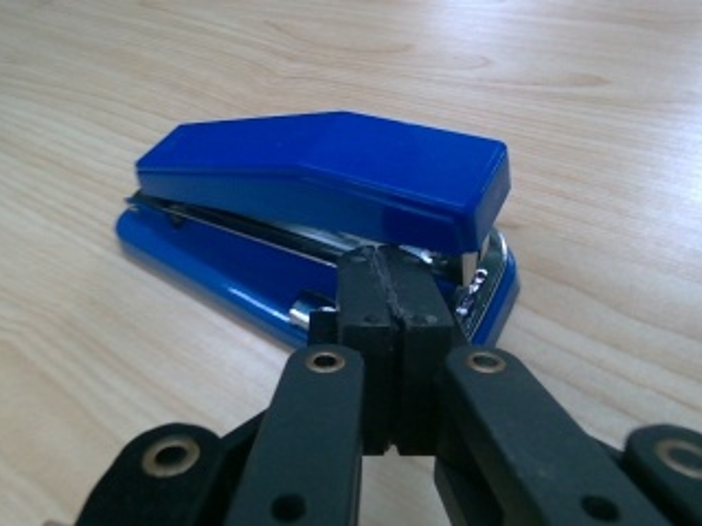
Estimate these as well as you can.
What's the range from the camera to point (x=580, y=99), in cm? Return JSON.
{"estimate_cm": 19.4}
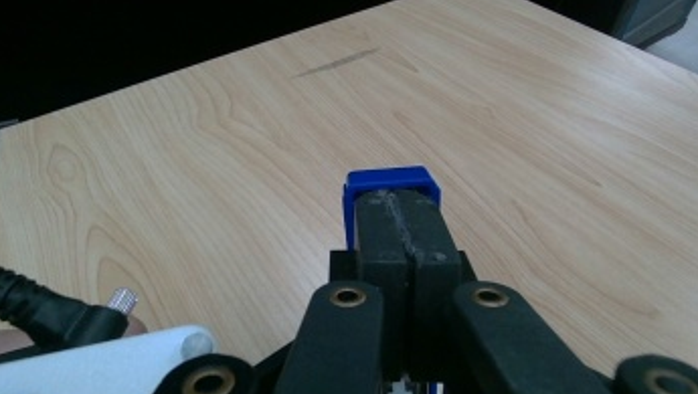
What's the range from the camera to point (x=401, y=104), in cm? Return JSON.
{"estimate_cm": 34.8}
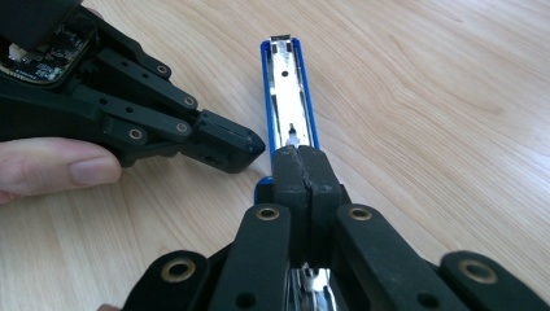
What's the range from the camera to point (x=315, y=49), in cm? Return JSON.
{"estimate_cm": 22.3}
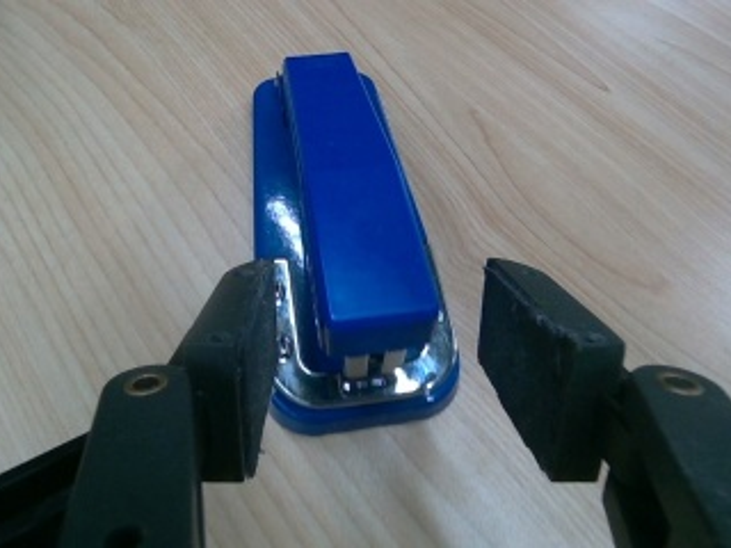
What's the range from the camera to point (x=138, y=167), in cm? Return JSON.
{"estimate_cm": 18.1}
